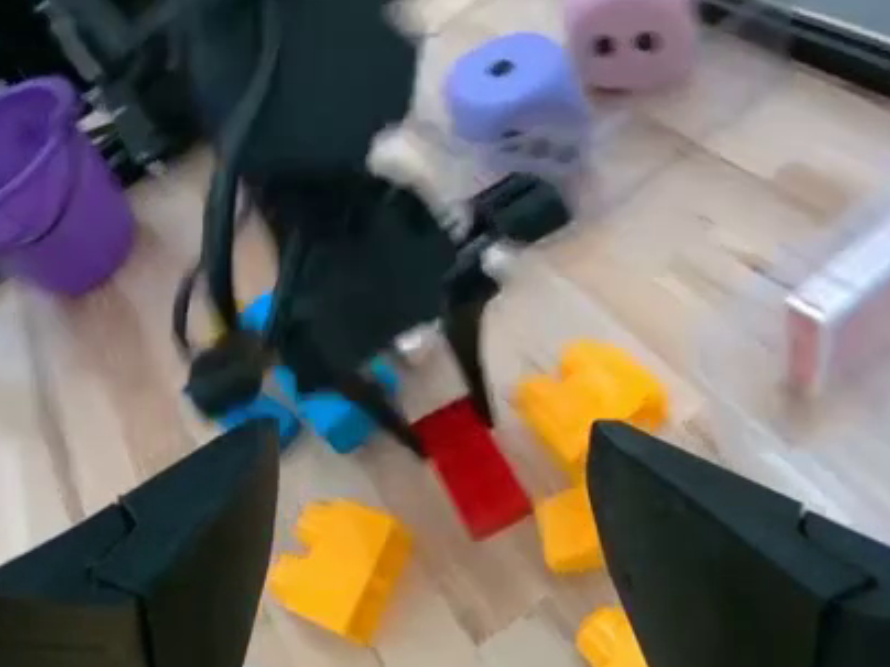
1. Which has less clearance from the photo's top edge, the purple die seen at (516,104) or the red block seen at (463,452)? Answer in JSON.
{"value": "the purple die"}
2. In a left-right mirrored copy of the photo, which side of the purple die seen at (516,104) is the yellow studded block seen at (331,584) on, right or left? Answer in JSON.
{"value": "right"}
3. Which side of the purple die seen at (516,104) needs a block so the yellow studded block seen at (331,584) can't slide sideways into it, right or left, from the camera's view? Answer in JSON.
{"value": "left"}
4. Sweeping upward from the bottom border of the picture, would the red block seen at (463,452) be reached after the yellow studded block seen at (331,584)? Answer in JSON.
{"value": "yes"}
